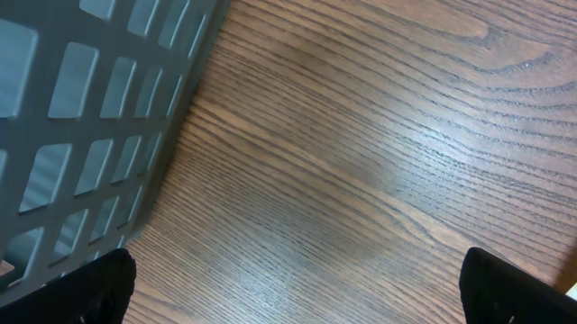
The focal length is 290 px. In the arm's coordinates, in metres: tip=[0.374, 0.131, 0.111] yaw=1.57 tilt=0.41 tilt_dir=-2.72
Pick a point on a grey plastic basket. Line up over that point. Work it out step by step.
Grey plastic basket: pixel (103, 58)
Spot straight below the gripper: (317, 197)
Gap right in the picture ~ -0.071 m
Gap up in the picture ~ 0.071 m
Picture right, in the arm's axes = (cos(yaw), sin(yaw)) = (cos(1.57), sin(1.57)) = (0.001, 1.000)
Picture up, in the arm's axes = (-sin(yaw), cos(yaw)) = (-1.000, 0.001)
Move = gap right * picture right + gap up * picture up = -0.071 * (0.001, 1.000) + 0.071 * (-1.000, 0.001) = (-0.071, -0.071) m
Goal = tip + move = (0.374, 0.131) + (-0.071, -0.071) = (0.303, 0.060) m
Length of the move = sqrt((-0.071)**2 + (-0.071)**2) = 0.100 m
Lined up to begin with (within 0.02 m)? 0.100 >= 0.02, so no
